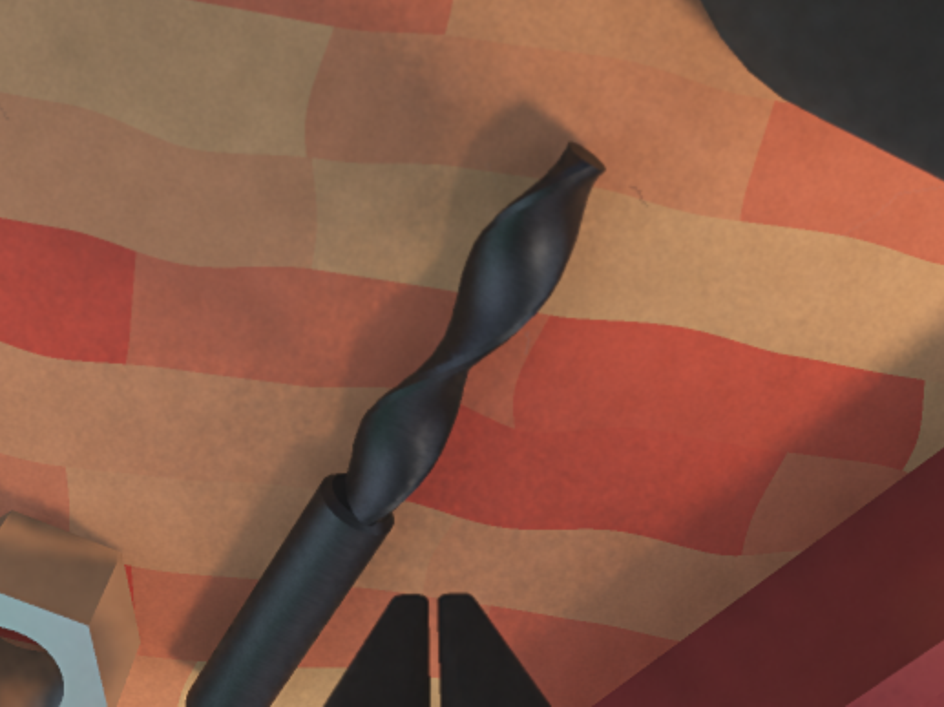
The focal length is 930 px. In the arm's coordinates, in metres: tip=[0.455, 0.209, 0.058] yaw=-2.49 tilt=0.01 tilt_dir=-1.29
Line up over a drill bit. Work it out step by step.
Drill bit: at (398, 443)
Spot straight below the gripper: (428, 466)
Error right in the picture ≈ -0.004 m
Error up in the picture ≈ 0.004 m
Picture right, in the arm's axes = (cos(yaw), sin(yaw)) = (cos(-2.49), sin(-2.49)) = (-0.795, -0.606)
Picture up, in the arm's axes = (-sin(yaw), cos(yaw)) = (0.606, -0.795)
Move = error right * picture right + error up * picture up = -0.004 * (-0.795, -0.606) + 0.004 * (0.606, -0.795) = (0.006, -0.001) m
New position = tip + move = (0.455, 0.209) + (0.006, -0.001) = (0.461, 0.208) m
Distance to move = sqrt(0.006^2 + (-0.001)^2) = 0.006 m
Already lined up (within 0.02 m)? 0.006 < 0.02, so yes
